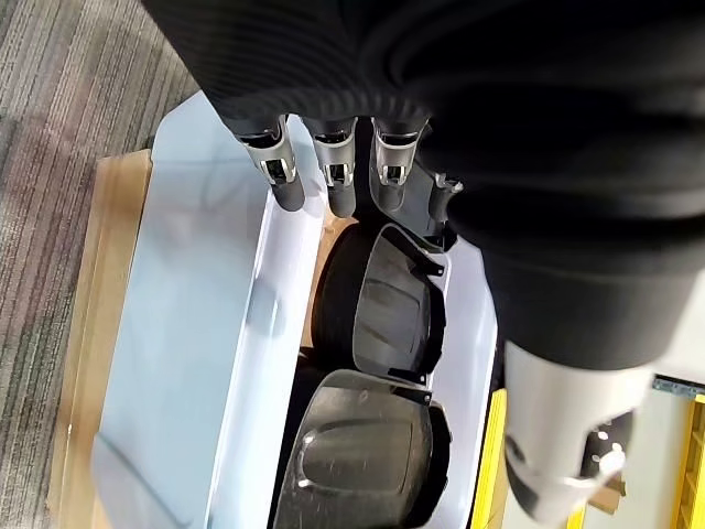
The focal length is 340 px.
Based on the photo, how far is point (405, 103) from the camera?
0.065 metres

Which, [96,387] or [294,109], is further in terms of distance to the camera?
[96,387]

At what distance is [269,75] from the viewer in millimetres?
61

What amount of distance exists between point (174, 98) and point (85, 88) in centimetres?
11.1

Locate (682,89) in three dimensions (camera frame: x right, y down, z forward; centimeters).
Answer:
(3.8, -2.3, 4.0)

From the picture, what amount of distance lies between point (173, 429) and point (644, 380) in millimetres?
244

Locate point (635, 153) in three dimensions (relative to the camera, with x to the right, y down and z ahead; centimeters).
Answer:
(3.4, -1.6, 4.3)

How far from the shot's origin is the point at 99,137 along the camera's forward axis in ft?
1.500

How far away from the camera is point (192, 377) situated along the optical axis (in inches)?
8.57

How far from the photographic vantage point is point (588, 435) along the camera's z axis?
68mm

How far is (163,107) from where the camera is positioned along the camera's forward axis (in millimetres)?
508

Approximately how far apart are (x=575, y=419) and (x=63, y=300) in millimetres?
569

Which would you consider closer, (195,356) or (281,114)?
(281,114)

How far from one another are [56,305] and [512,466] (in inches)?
21.91

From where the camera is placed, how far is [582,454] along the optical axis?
0.229ft

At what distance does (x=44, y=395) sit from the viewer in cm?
43.8

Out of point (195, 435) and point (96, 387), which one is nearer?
point (195, 435)
